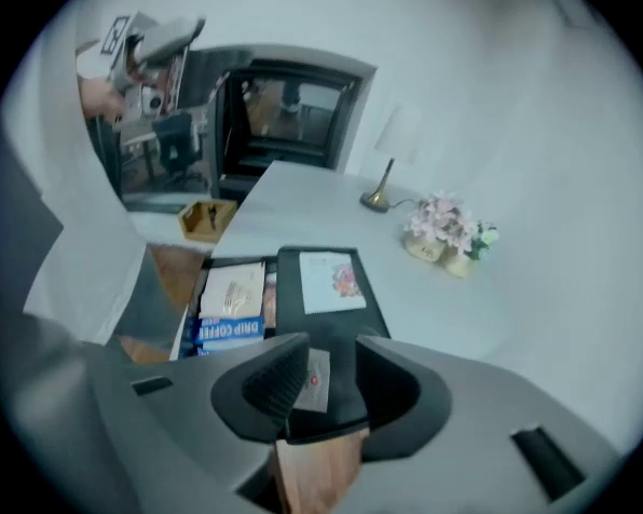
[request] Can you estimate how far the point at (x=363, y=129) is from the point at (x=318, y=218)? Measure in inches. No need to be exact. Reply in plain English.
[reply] The distance from the point at (x=318, y=218) to the point at (x=363, y=129) is 26 inches.
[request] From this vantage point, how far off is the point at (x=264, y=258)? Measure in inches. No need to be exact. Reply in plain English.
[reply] The camera sees the point at (x=264, y=258) at a depth of 11 inches.
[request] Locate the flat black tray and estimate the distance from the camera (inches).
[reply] (x=336, y=328), 7 inches
